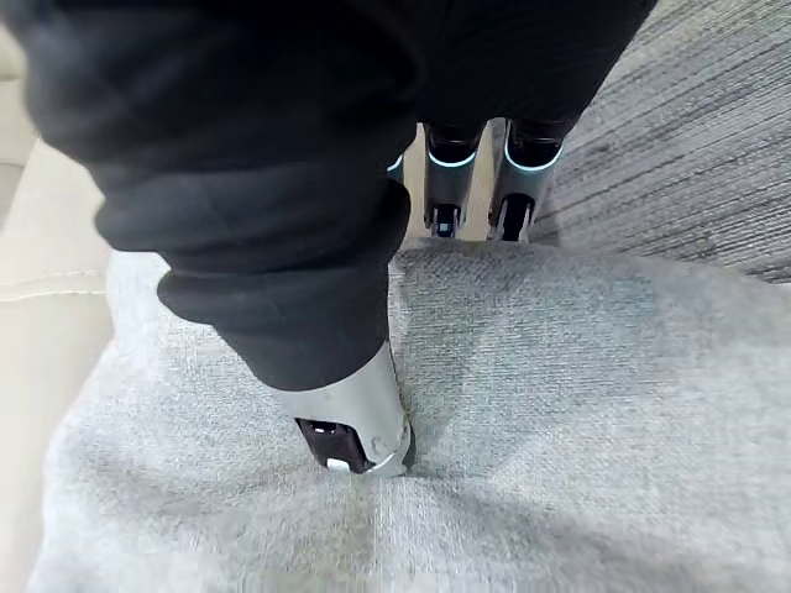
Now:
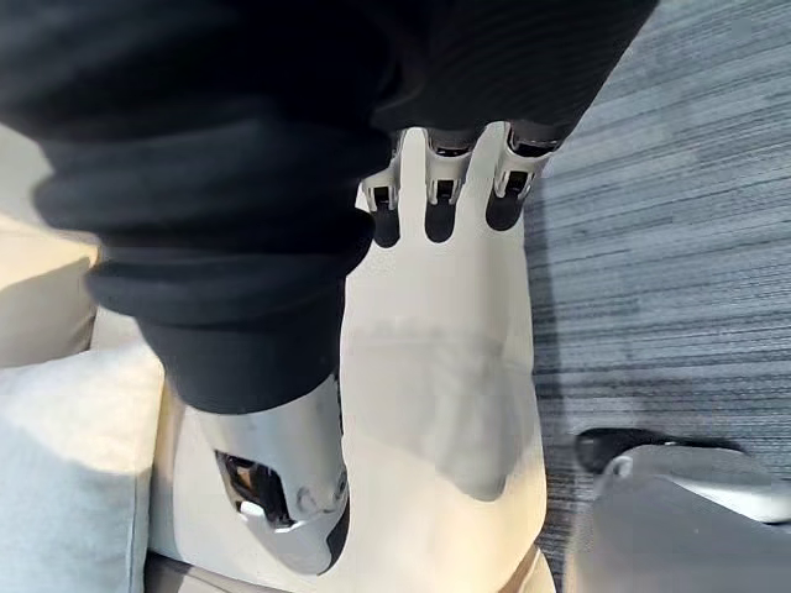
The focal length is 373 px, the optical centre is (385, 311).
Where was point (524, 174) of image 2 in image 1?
on the gripper
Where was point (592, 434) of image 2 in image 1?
hidden
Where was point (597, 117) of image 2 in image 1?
out of view
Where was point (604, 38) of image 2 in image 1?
on the gripper
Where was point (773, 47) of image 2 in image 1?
out of view
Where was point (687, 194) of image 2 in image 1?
out of view
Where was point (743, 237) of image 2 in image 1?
out of view
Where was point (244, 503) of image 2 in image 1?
on the gripper
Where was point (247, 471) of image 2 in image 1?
on the gripper
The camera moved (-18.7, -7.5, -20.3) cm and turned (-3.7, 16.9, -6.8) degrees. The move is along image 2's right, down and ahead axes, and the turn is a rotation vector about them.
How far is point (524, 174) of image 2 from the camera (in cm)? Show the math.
Match in image 1: it moves with the camera, so can't triangulate
Estimated depth ≈ 14.5 cm
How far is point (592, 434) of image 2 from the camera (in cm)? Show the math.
Match in image 1: hidden, so can't triangulate
Estimated depth ≈ 55.8 cm
